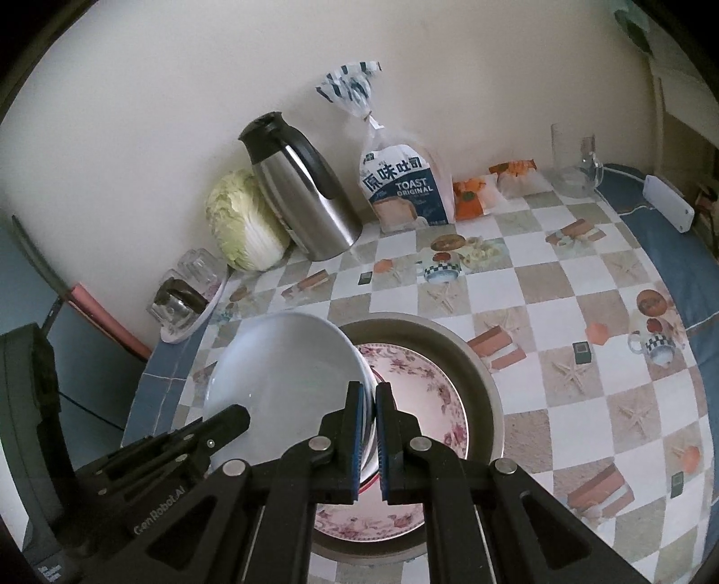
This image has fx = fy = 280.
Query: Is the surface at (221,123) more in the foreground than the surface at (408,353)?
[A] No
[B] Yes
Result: A
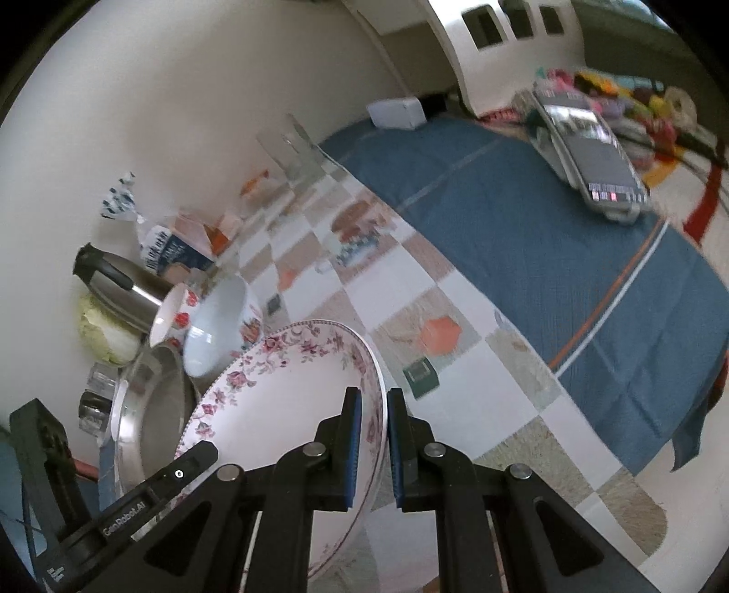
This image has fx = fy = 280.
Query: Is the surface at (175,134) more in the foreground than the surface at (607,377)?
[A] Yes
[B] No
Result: B
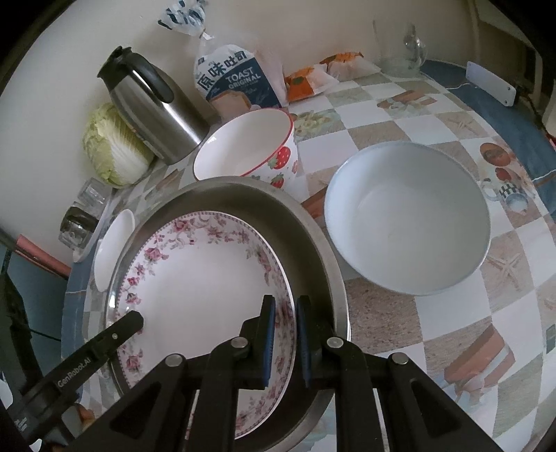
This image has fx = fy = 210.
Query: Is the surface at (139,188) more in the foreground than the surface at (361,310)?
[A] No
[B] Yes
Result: A
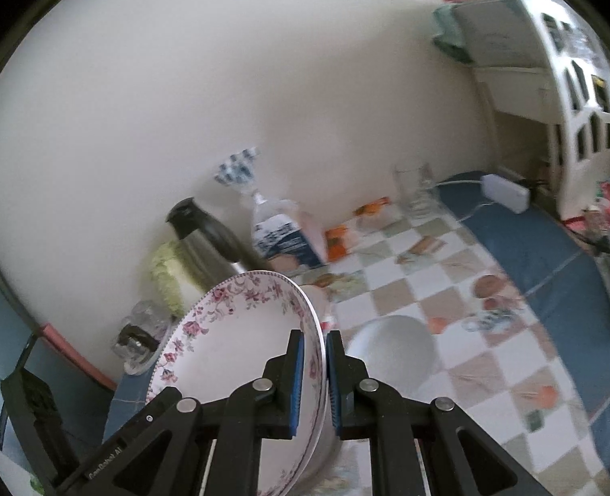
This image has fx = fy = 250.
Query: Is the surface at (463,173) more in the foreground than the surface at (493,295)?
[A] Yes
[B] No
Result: B
